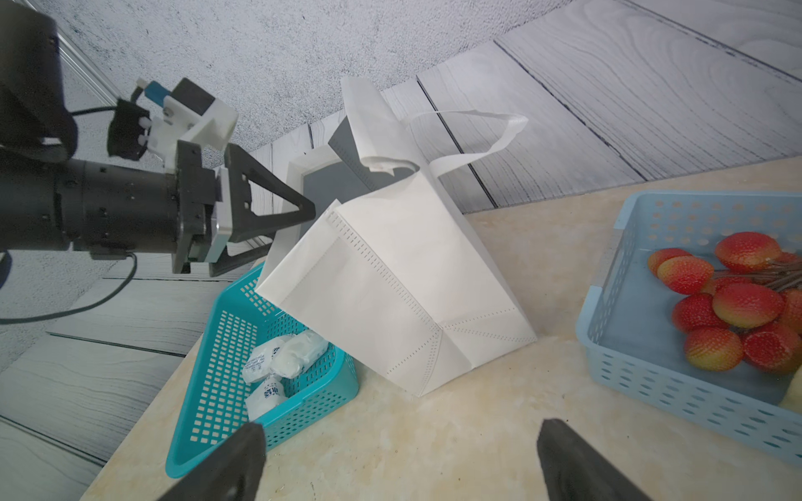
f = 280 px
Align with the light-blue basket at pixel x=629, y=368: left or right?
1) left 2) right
2) right
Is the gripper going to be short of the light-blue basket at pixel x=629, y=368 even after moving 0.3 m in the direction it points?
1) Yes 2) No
2) No
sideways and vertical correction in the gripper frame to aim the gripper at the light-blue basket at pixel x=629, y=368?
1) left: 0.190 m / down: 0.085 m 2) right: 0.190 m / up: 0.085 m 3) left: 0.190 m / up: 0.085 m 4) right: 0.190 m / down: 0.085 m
4) right: 0.190 m / down: 0.085 m
